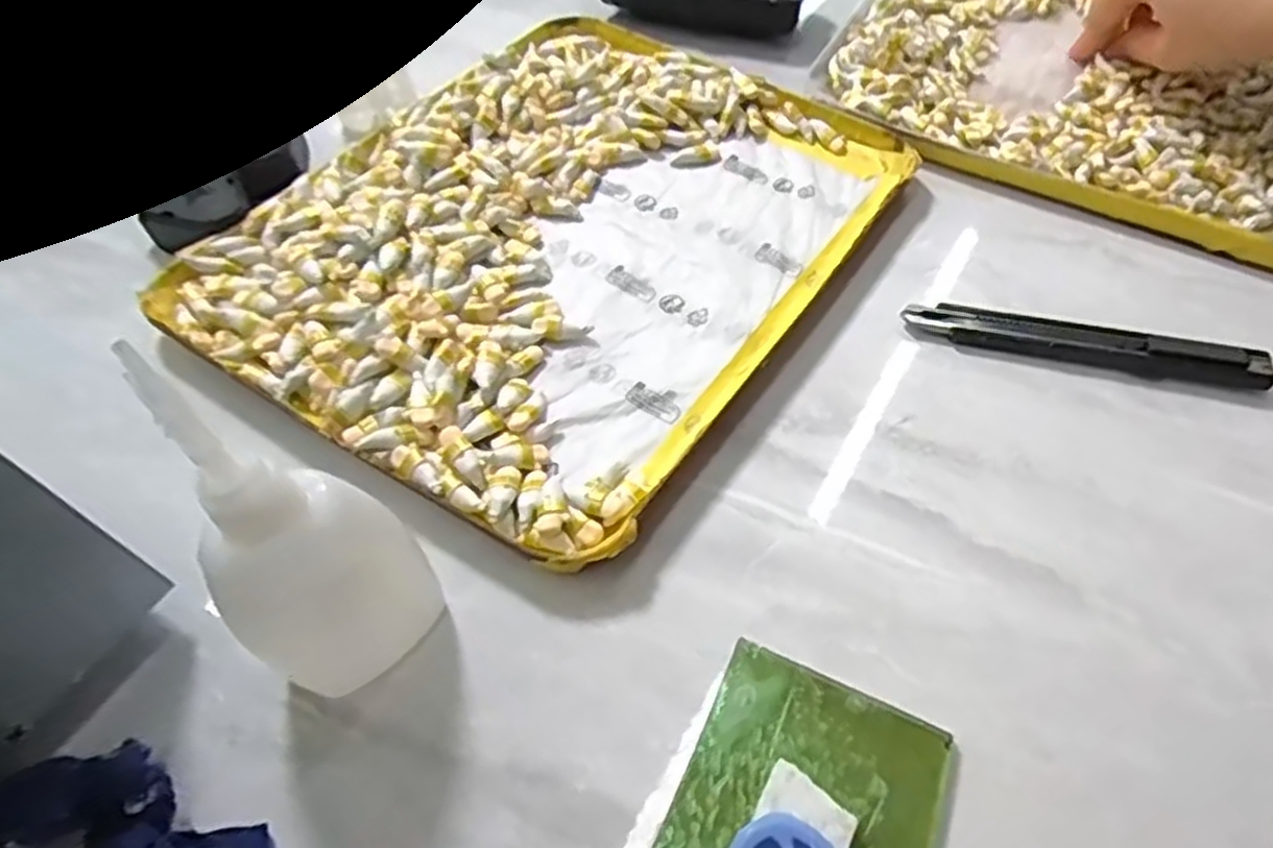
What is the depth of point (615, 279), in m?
0.295
